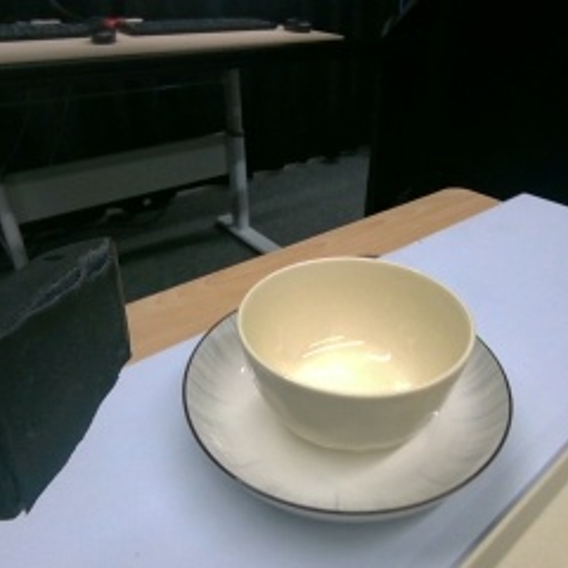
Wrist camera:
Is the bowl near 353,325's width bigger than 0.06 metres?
yes
